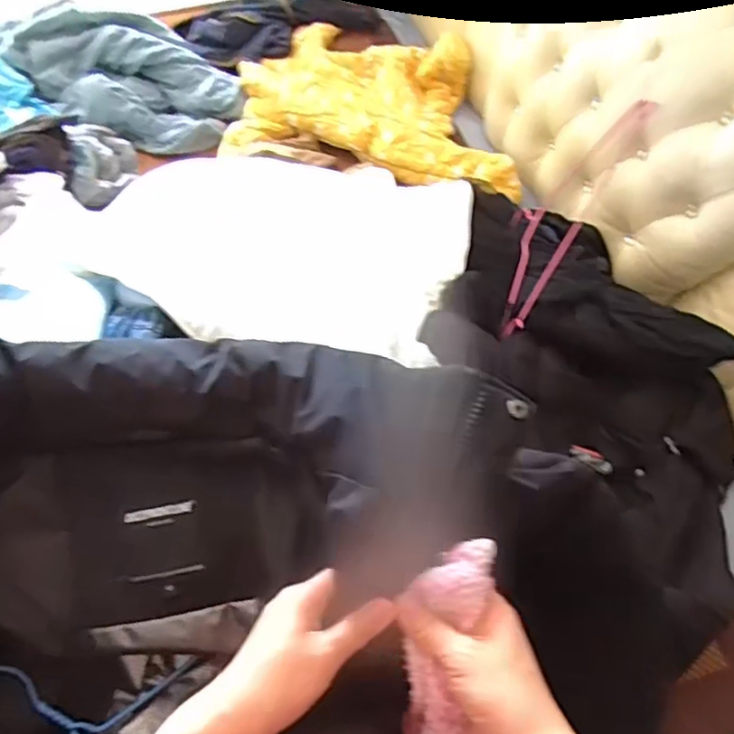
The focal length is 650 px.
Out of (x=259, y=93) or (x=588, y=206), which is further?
(x=259, y=93)

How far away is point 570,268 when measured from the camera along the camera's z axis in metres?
0.941

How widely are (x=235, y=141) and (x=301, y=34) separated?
37.1 centimetres

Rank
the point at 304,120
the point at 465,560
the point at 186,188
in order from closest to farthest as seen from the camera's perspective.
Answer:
the point at 465,560 < the point at 186,188 < the point at 304,120

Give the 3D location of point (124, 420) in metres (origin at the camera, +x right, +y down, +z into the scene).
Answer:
(-0.181, 0.040, 0.485)

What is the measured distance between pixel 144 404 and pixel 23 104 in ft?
3.286

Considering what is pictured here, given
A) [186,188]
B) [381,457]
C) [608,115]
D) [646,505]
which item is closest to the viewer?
[381,457]

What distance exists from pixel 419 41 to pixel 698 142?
783 mm

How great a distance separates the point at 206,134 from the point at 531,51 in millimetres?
622

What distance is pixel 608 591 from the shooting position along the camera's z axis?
1.987 feet

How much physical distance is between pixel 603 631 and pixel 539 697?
0.300 meters

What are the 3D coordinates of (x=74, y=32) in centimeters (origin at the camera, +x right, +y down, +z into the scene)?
(-55.9, -63.9, 124.3)

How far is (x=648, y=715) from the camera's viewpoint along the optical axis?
690 millimetres

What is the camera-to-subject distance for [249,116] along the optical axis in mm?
1284

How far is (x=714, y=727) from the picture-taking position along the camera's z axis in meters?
0.775

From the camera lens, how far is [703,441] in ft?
2.997

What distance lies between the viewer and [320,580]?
401 millimetres

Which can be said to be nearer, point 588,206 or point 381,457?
point 381,457

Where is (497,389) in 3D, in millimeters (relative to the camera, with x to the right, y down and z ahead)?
(91, 15, 454)

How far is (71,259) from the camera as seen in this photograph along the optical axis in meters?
0.766

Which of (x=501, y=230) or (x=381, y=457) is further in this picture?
(x=501, y=230)

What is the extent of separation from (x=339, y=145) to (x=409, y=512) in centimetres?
98.8

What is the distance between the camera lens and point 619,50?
97.5 centimetres
